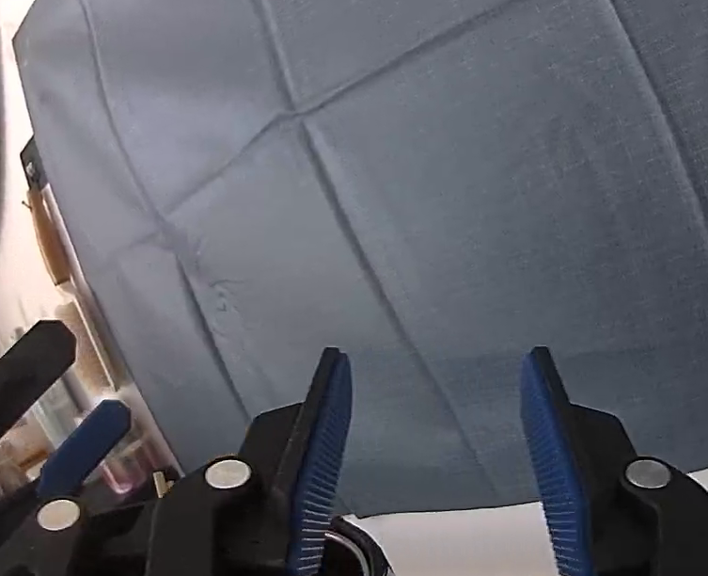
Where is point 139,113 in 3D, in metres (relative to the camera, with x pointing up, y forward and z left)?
(0.144, 0.458, 0.188)

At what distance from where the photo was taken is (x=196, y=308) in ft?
1.624

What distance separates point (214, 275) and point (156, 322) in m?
0.116

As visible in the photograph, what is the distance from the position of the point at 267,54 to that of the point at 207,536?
353 mm

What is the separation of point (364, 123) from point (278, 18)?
98 millimetres

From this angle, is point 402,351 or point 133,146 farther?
point 133,146

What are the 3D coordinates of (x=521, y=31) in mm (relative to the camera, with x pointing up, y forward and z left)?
(133, 271, -86)

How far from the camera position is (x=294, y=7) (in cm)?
34.3

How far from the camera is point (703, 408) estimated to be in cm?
28.5

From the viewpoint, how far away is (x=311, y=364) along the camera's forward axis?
43.6 cm

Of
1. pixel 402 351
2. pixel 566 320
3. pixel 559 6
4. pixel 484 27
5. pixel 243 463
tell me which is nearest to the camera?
pixel 243 463

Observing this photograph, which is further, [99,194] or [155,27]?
[99,194]

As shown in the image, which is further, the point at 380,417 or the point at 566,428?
the point at 380,417

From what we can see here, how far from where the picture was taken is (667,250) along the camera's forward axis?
0.268 meters

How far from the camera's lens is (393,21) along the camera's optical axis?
0.309 m

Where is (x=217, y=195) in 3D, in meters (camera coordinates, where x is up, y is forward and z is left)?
(0.069, 0.432, 0.105)

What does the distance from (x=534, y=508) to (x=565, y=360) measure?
4.98 inches

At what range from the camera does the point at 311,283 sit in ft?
1.335

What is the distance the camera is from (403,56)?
312 mm

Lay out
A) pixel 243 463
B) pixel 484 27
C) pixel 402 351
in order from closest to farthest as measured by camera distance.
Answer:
pixel 243 463, pixel 484 27, pixel 402 351

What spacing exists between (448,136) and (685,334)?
174mm

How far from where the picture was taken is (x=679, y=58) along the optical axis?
232mm

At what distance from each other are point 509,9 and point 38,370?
27.2 cm
